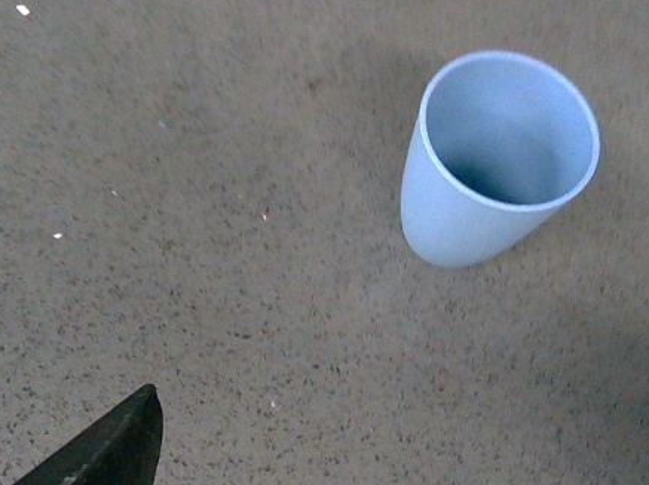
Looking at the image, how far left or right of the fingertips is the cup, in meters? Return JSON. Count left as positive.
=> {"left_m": -0.072}
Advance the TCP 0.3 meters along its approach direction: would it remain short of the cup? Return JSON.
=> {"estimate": false}
